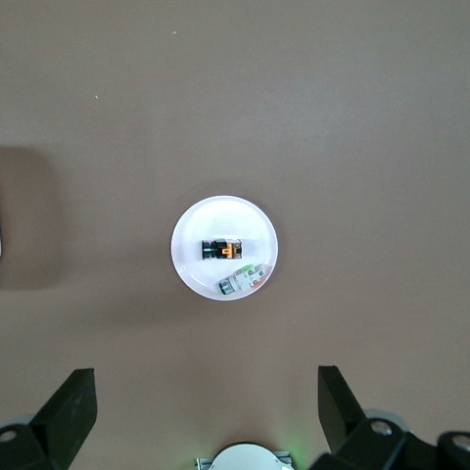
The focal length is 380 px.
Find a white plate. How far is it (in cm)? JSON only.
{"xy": [216, 217], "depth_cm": 66.2}
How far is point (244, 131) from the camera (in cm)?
63.9
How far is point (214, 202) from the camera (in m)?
0.65
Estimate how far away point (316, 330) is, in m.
0.69
